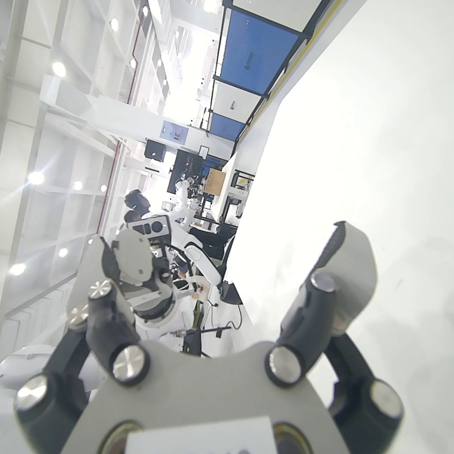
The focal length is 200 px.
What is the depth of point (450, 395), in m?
0.114
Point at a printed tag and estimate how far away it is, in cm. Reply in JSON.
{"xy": [197, 447], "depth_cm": 4.3}
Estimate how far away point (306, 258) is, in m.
0.286
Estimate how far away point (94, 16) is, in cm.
401.8
